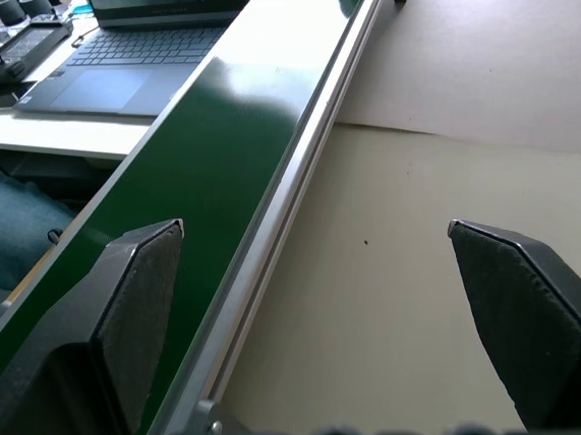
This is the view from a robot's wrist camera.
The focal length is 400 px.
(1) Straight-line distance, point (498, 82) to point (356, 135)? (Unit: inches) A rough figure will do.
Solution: Looks like 5 inches.
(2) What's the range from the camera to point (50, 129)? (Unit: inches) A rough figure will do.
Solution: Somewhere near 21 inches.
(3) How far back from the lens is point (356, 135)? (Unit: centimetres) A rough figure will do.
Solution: Looks like 28 centimetres.
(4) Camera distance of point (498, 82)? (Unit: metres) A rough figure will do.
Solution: Somewhere near 0.29 metres.
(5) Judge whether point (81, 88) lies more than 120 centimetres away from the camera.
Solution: no
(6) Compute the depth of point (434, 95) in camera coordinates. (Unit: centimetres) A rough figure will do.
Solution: Looks like 29 centimetres.
